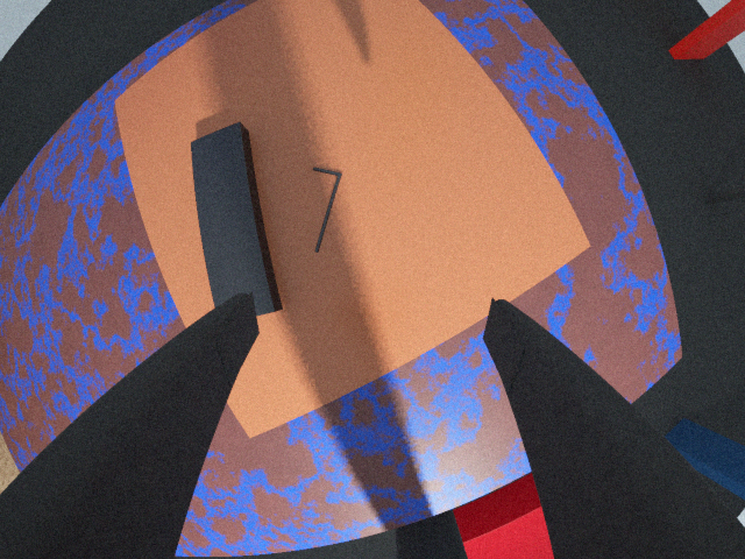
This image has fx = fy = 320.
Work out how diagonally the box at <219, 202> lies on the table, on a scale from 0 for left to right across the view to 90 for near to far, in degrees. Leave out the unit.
76
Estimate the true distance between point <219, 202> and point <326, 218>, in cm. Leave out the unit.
9.1
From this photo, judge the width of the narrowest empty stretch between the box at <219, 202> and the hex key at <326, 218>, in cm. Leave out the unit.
3.8
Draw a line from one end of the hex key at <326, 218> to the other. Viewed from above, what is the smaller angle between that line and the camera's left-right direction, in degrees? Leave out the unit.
74
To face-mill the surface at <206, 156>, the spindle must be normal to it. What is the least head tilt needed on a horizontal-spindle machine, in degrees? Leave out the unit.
90
